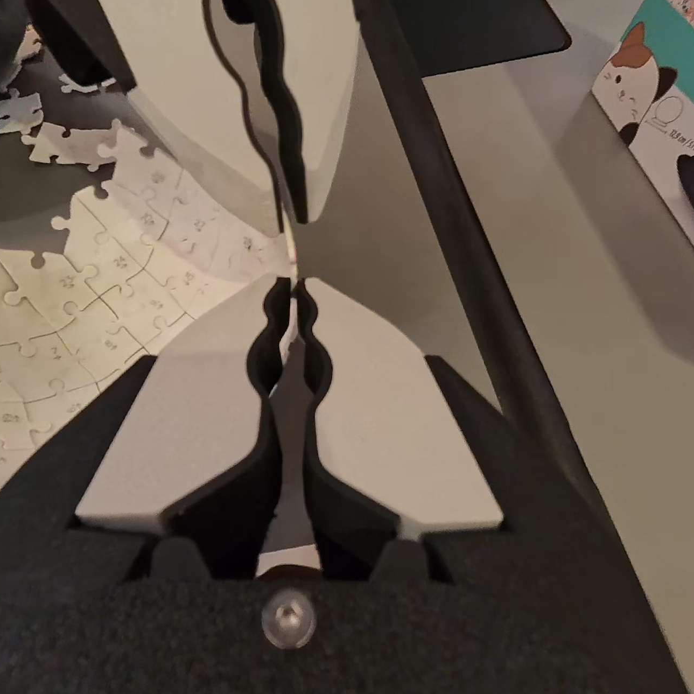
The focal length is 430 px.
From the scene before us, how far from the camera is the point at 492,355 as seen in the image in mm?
199

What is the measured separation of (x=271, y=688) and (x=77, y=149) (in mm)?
277

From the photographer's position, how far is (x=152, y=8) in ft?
0.291

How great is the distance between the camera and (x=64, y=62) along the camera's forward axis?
112mm

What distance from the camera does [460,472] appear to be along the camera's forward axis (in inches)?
2.94

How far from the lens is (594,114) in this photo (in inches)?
9.76

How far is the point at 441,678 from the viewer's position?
49 mm

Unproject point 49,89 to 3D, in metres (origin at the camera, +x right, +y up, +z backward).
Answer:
(-0.191, 0.165, -0.245)

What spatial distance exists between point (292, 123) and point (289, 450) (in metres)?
0.124

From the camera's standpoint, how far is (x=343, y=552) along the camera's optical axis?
0.169 m

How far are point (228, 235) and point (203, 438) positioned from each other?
111 mm

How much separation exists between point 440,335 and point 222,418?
0.458 feet

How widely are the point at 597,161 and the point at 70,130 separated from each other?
0.295m

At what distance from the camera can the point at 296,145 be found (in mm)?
118

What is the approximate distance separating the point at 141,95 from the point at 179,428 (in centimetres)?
8.0

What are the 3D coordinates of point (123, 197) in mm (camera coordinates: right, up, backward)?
(-93, 62, -165)

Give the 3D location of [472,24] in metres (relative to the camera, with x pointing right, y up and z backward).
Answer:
(0.077, 0.204, -0.271)

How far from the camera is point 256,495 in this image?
7.1 cm
